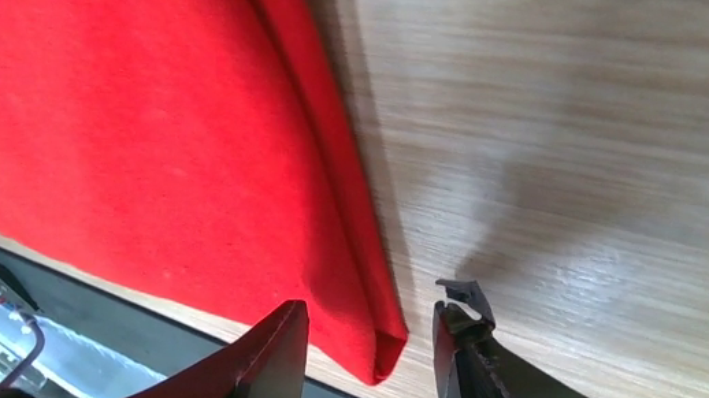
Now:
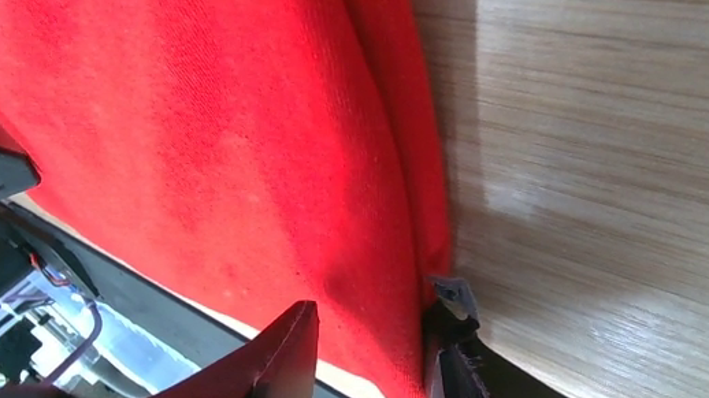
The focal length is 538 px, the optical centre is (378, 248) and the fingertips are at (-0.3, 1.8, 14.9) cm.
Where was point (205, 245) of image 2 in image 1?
[139, 227]
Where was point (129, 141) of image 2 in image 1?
[51, 126]
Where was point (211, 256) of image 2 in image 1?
[146, 238]
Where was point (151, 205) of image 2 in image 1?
[80, 190]
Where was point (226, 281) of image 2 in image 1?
[164, 262]
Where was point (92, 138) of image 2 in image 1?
[13, 130]
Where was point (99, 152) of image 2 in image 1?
[22, 143]
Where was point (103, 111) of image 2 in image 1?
[22, 101]
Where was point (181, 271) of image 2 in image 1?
[118, 258]
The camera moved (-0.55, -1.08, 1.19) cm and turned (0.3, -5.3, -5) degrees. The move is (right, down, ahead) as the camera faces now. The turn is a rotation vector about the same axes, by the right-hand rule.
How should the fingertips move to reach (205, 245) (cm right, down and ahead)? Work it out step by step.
In image 1: (139, 227)
Lens distortion: small
Without the rotation = (139, 227) rotated by (-0.3, 5.3, 5) degrees = (199, 213)
Disparity in y = 213 - 245 = -32 px
Pixels from centre = 213 - 248 = -35 px
Depth = (focal length * move down - pixels from centre * move ahead) / disparity = (538 * (-1.08) - (-35) * 1.19) / (-32) = (-581.04 - (-41.65)) / (-32) = -539.39 / (-32) = 16.9 cm
Right of the camera = (x - centre x) * depth / focal length = (205 - 378) * 16.9 / 538 = -5.4 cm
Down from the camera = (y - centre y) * depth / focal length = (245 - 248) * 16.9 / 538 = -0.1 cm
Offset = (right, down, depth) - fingertips = (-5.4, -0.1, 16.9) - (-0.3, 1.8, 14.9) = (-5.1, -1.9, 2.0) cm
If I closed now, would that point be between the fingertips? no
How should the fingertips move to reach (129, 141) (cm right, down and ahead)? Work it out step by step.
In image 1: (51, 126)
Lens distortion: small
Without the rotation = (51, 126) rotated by (-0.3, 5.3, 5) degrees = (127, 110)
Disparity in y = 110 - 141 = -31 px
Pixels from centre = 110 - 248 = -138 px
Depth = (focal length * move down - pixels from centre * move ahead) / disparity = (538 * (-1.08) - (-138) * 1.19) / (-31) = (-581.04 - (-164.22)) / (-31) = -416.82 / (-31) = 13.4 cm
Right of the camera = (x - centre x) * depth / focal length = (129 - 378) * 13.4 / 538 = -6.2 cm
Down from the camera = (y - centre y) * depth / focal length = (141 - 248) * 13.4 / 538 = -2.7 cm
Offset = (right, down, depth) - fingertips = (-6.2, -2.7, 13.4) - (-0.3, 1.8, 14.9) = (-5.9, -4.5, -1.5) cm
If I closed now, would that point be between the fingertips? no
